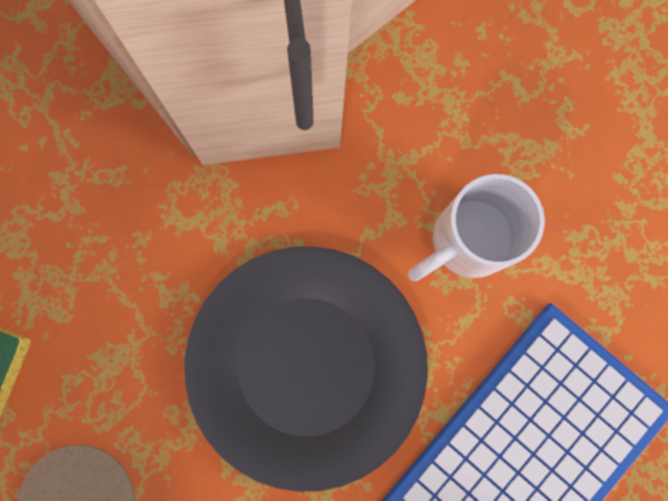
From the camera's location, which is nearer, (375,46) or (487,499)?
(487,499)

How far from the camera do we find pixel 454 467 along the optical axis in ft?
2.260

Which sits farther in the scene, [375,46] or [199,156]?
[375,46]

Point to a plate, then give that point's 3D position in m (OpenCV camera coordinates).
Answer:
(306,368), at (-0.023, 0.097, 0.709)

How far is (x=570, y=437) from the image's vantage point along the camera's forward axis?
0.693m

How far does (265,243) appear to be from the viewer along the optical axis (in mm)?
724

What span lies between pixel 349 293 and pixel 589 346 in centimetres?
19.8

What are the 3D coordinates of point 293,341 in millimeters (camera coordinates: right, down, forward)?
(-33, 75, 711)

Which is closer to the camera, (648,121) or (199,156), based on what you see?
(199,156)

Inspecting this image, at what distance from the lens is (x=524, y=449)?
0.691m

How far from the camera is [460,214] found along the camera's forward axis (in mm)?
724

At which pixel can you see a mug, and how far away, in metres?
(485,229), 0.723 metres

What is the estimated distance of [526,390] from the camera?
696 millimetres

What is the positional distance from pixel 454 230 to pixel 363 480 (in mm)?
225

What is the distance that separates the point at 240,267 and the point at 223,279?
0.65 inches

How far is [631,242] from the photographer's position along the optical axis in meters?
0.728

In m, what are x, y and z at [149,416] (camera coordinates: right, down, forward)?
(-0.151, 0.136, 0.707)

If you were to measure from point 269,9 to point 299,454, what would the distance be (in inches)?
15.49

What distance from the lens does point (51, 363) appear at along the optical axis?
711mm
